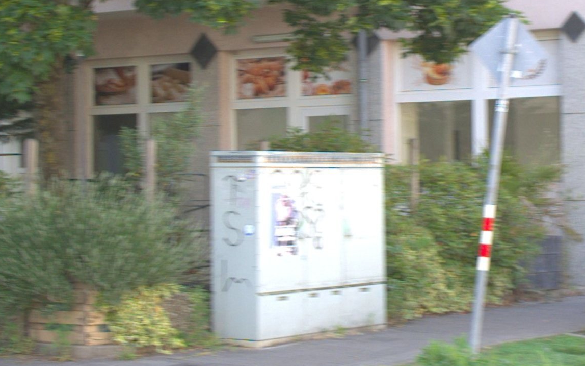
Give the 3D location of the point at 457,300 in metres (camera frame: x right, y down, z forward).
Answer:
(1.69, 1.19, 17.84)

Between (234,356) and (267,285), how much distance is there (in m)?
0.79

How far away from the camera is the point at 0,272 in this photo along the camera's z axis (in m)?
14.3

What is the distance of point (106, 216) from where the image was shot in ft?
45.7

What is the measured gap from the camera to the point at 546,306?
18.9 meters

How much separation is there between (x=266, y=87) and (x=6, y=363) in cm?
1097

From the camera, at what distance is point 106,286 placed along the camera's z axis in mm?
14009

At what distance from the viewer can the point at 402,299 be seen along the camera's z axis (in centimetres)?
1654

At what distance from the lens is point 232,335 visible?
14.8 m

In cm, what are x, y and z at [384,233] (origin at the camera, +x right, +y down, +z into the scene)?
(85, 46, 1607)

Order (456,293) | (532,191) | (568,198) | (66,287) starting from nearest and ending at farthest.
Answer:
1. (66,287)
2. (456,293)
3. (532,191)
4. (568,198)

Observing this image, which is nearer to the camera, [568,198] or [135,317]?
[135,317]

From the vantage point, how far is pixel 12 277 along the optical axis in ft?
46.3

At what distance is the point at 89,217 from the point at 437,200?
531 centimetres

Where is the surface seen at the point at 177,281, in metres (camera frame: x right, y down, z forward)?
(-0.94, 0.79, 14.23)

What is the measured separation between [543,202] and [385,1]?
4.41 m

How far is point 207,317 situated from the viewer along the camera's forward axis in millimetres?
14698

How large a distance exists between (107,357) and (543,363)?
11.5ft

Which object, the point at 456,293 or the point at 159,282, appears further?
the point at 456,293

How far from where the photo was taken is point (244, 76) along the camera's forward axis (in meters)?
24.7

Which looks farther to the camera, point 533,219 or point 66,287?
point 533,219

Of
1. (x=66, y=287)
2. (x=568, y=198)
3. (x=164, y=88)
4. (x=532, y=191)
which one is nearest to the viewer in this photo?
(x=66, y=287)

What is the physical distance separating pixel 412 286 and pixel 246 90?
8475mm
